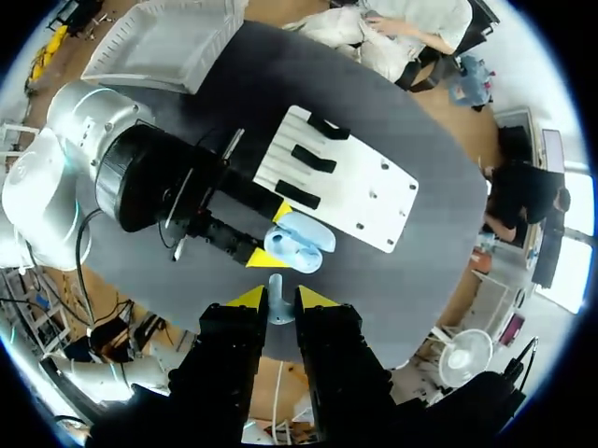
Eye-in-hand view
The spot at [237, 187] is 163 millimetres above the work surface.
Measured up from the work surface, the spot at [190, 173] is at 172 millimetres.
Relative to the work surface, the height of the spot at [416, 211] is 0 millimetres.
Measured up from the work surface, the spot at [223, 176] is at 169 millimetres.
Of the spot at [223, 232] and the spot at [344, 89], the spot at [344, 89] is lower.
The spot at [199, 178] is 169 millimetres above the work surface.
